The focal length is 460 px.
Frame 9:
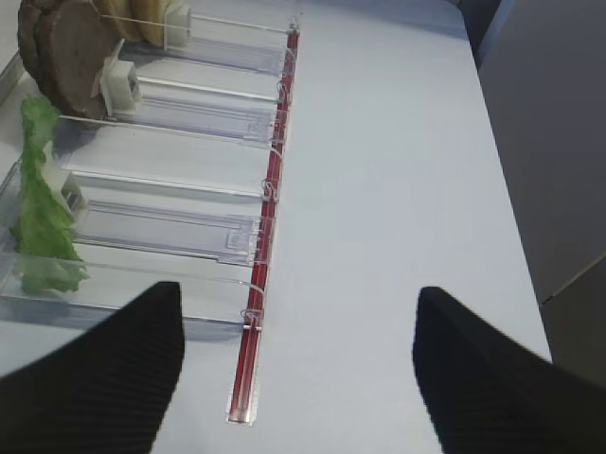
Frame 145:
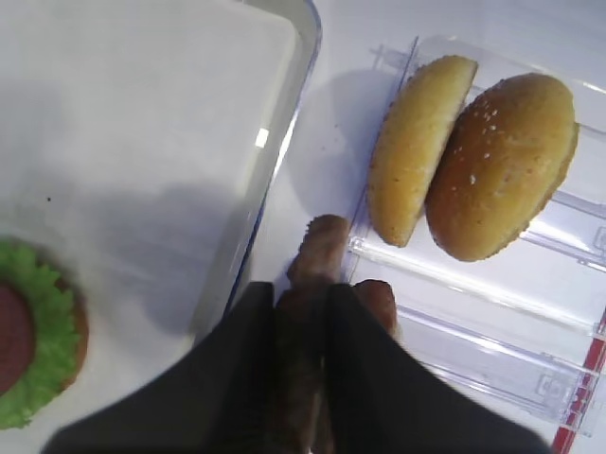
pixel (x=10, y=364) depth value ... 0.26 m.
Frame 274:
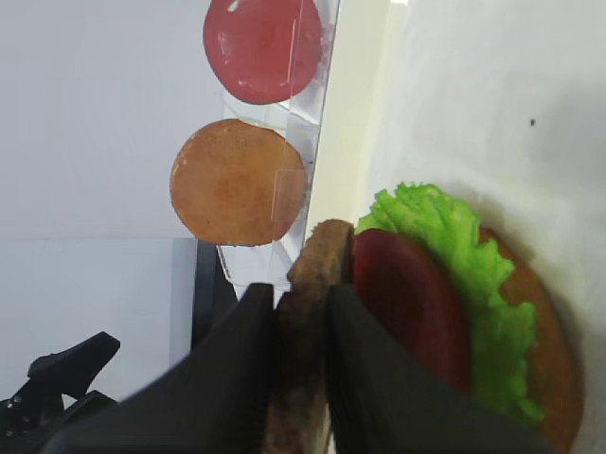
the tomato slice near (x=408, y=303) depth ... 0.16 m.
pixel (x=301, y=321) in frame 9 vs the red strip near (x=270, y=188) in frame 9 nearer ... Pixel (x=301, y=321) in frame 9.
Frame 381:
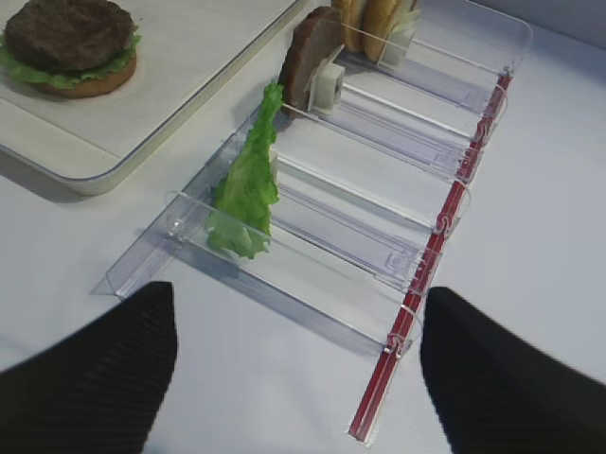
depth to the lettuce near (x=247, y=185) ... 0.28 m.
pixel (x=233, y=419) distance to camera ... 0.26 m.
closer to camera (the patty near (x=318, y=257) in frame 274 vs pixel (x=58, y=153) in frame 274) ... The patty near (x=318, y=257) in frame 274.
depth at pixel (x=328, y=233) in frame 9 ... 0.35 m.
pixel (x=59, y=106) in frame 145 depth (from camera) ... 0.28 m.
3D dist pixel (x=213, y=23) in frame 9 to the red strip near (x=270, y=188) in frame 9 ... 0.23 m.
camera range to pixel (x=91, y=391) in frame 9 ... 0.07 m.
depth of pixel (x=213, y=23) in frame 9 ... 0.49 m.
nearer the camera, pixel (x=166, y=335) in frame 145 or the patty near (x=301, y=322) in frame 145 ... The patty near (x=301, y=322) in frame 145.
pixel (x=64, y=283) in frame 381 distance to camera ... 0.30 m.
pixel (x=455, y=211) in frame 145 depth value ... 0.21 m.
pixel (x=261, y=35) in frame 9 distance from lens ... 0.49 m.
